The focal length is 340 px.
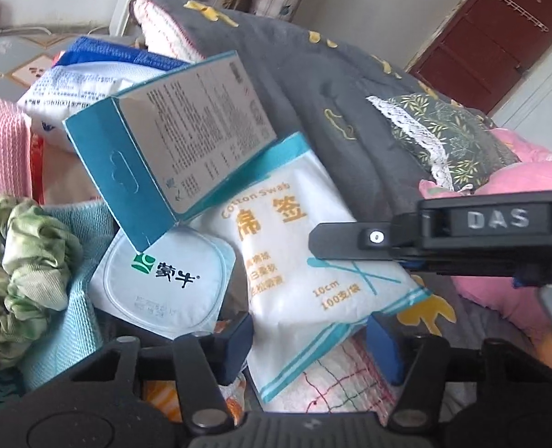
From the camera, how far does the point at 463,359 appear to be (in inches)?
3.07

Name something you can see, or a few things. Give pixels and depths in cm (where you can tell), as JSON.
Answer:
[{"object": "cotton swab bag", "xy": [289, 265]}, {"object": "dark red door", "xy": [496, 26], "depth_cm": 169.5}, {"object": "leaning teal box", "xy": [170, 147]}, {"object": "grey blanket", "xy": [344, 79], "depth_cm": 49.5}]

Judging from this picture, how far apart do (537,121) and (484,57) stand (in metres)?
0.585

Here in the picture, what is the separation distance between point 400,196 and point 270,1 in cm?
145.4

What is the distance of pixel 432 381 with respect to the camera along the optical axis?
0.068 m

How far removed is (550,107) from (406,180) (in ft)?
6.845

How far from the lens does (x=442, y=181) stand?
397 mm

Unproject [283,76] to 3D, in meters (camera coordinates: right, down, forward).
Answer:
(0.006, -0.181, 0.394)

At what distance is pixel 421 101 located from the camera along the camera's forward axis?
0.451m

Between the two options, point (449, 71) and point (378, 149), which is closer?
point (378, 149)

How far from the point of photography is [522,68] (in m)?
1.652

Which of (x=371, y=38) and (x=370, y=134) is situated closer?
(x=370, y=134)

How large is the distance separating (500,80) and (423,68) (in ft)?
1.986

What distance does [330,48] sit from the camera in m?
0.529

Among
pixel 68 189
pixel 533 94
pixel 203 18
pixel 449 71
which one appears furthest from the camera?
pixel 449 71

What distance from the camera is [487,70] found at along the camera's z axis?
185.3cm

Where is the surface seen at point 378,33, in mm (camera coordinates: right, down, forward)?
(630, -1248, 1903)

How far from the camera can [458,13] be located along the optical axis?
73.50 inches
